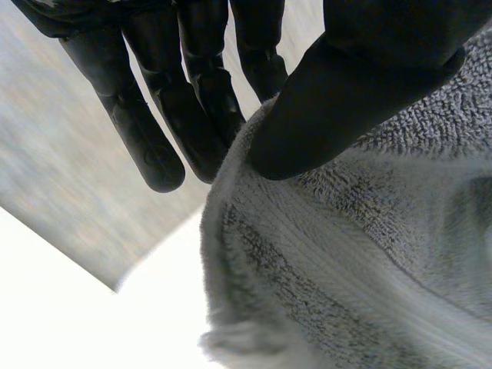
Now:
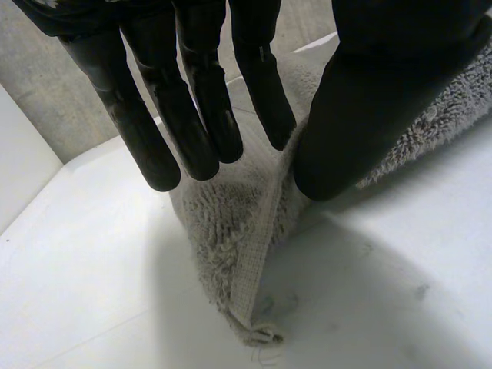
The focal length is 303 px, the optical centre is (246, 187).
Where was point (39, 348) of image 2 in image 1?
out of view
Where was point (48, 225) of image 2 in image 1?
out of view
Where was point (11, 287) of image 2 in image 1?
out of view
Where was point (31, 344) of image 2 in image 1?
out of view
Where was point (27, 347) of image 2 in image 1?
out of view
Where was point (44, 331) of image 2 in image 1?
out of view
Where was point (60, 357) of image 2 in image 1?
out of view
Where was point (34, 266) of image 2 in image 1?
out of view
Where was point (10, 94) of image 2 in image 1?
[73, 260]
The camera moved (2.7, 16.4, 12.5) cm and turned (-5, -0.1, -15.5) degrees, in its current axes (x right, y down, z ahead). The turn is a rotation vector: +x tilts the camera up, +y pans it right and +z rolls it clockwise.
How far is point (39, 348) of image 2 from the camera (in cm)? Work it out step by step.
Same point in image 1: out of view, so can't triangulate
Depth by eye ≈ 16.6 cm
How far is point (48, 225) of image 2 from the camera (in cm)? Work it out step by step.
Same point in image 1: out of view, so can't triangulate
Depth by eye ≈ 31.7 cm
